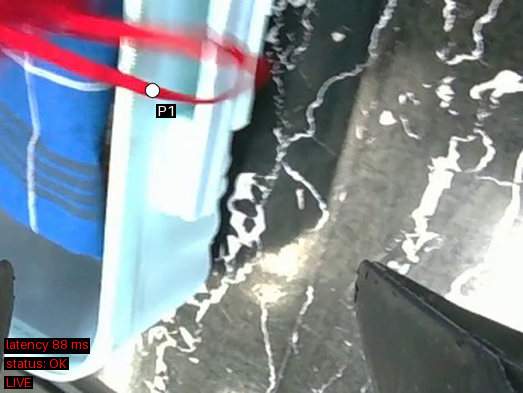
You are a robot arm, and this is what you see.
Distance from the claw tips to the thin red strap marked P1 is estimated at 0.104 m.
